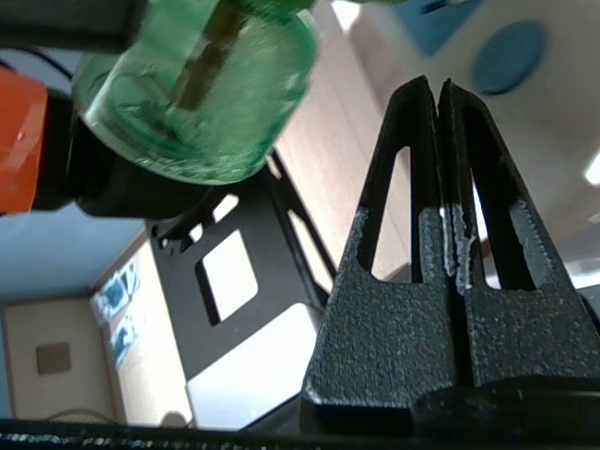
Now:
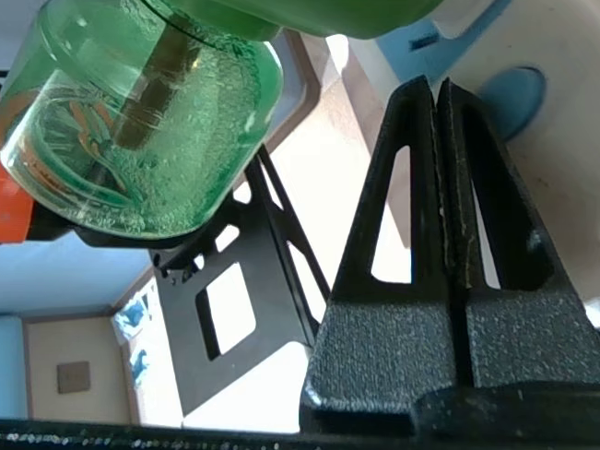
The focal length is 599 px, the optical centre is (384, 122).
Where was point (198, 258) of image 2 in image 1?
[196, 228]
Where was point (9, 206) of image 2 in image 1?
[15, 176]
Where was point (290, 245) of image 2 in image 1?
[291, 212]
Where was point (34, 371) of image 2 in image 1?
[13, 354]
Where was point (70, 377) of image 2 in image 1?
[50, 359]
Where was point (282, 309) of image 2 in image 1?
[285, 270]
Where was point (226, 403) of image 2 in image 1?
[229, 368]
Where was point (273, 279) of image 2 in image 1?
[274, 243]
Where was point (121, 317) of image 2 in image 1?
[100, 298]
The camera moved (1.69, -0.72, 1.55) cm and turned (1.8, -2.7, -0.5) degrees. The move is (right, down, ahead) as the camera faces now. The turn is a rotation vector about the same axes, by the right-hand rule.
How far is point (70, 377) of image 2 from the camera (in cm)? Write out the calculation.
Match in image 1: (50, 359)
Lens distortion: small
Corrected for the turn = (50, 359) rotated by (-1.8, 2.7, 0.5) degrees = (80, 372)
Disparity in x = 80 - 70 = 10 px
Pixels from centre = 80 - 384 = -304 px
Depth = (focal length * move right - pixels from centre * move ahead) / disparity = (599 * 1.69 - (-304) * 1.55) / 10 = (1012.31 - (-471.2)) / 10 = 1483.51 / 10 = 148.4 cm
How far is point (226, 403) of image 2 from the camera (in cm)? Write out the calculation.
Match in image 1: (229, 368)
Lens distortion: small
Corrected for the turn = (229, 368) rotated by (-1.8, 2.7, 0.5) degrees = (255, 386)
Disparity in x = 255 - 226 = 29 px
Pixels from centre = 255 - 384 = -129 px
Depth = (focal length * move right - pixels from centre * move ahead) / disparity = (599 * 1.69 - (-129) * 1.55) / 29 = (1012.31 - (-199.95)) / 29 = 1212.26 / 29 = 41.8 cm
